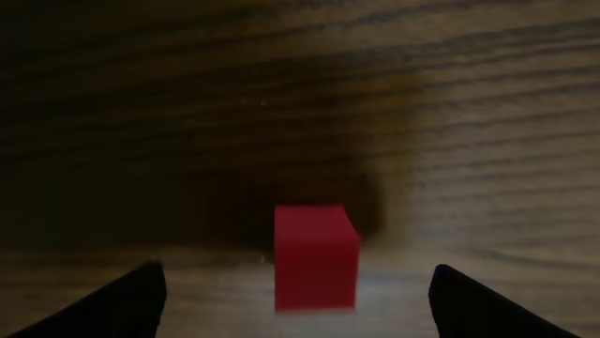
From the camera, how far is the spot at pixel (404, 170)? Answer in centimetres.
11.6 cm

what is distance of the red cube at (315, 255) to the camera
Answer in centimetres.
9.2 cm

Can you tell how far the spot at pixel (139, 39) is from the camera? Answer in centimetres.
9.9 cm

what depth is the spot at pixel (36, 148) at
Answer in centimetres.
10.7 cm

